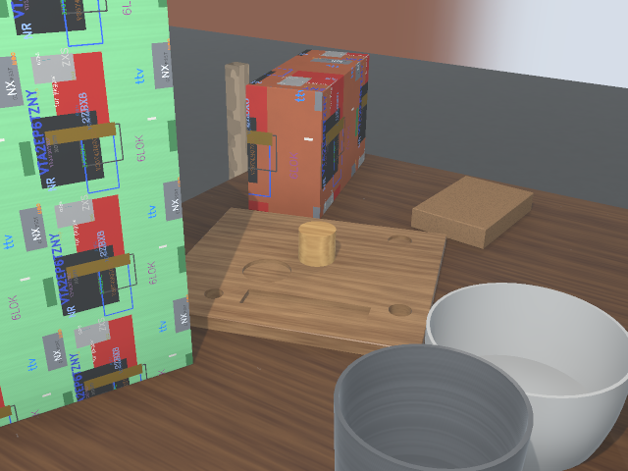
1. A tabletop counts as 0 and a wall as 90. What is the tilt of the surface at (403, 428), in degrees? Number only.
87
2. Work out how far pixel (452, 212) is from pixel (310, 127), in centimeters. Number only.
15
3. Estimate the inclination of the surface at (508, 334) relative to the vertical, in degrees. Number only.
10
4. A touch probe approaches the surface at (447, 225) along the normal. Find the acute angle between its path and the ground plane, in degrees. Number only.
1
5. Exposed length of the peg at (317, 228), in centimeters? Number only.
3
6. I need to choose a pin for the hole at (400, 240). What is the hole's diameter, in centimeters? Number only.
2
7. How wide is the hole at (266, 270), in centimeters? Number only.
4
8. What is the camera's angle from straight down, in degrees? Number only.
64
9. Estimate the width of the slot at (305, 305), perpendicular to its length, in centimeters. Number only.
2
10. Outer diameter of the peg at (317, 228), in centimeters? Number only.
3
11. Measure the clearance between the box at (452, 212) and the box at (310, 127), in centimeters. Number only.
9
